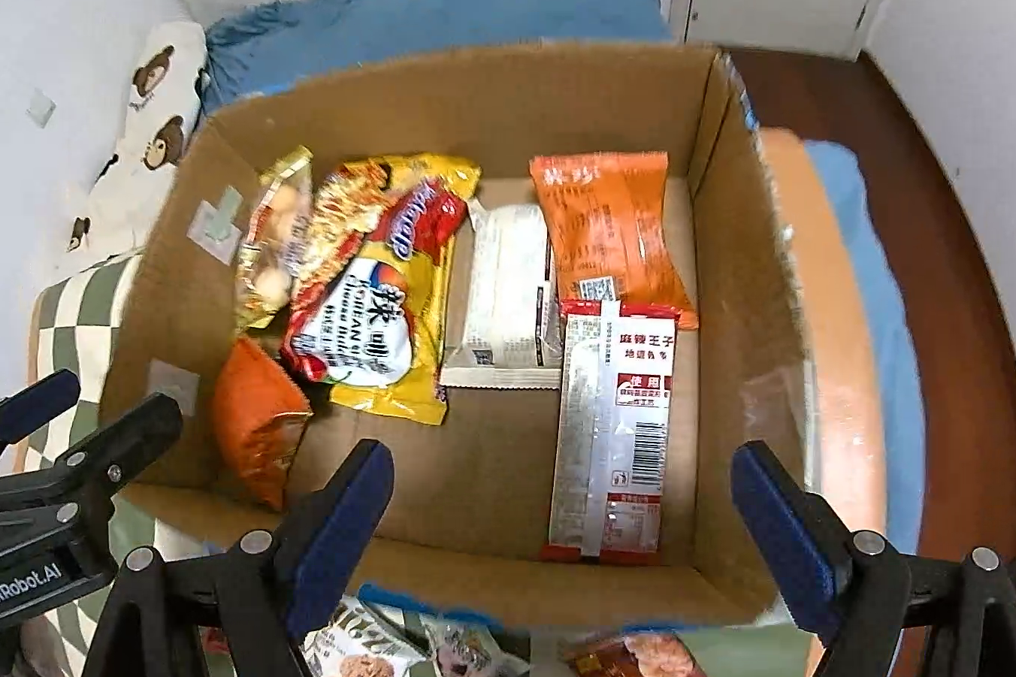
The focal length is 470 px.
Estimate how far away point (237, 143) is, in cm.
24.9
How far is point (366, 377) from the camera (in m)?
0.242
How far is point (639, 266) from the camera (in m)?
0.232
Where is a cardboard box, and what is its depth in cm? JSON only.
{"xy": [461, 535], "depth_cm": 22.4}
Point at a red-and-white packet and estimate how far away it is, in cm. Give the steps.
Pixel: (615, 392)
Edges: (559, 428), (667, 436)
Size in the image = sqrt((667 - 559)^2 + (436 - 428)^2) = 108 px
Actual size: about 5.3 cm
Depth = focal length * actual size / size in the image = 470 * 5.3 / 108 = 23.1 cm
